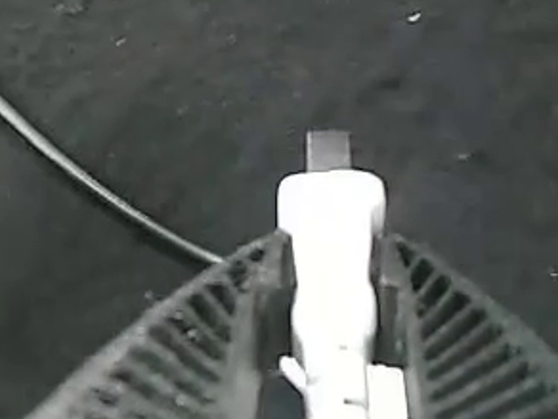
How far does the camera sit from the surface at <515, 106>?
about 22.1 cm
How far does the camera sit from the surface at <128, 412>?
about 9.4 cm
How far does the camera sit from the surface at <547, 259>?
about 20.5 cm
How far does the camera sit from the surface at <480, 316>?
about 10.6 cm
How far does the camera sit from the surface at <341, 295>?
about 12.1 cm
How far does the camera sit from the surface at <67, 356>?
about 21.2 cm
